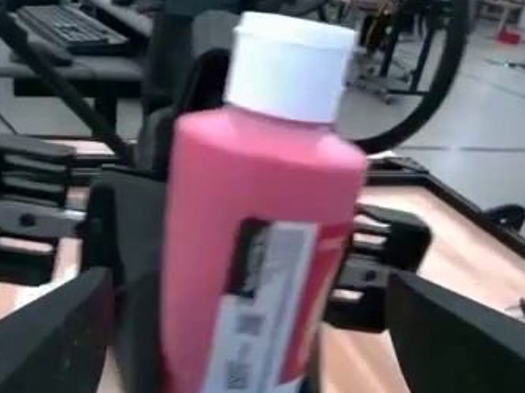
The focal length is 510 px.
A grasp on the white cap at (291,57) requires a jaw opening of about 2.5 centimeters.
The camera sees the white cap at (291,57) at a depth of 10.6 centimeters.
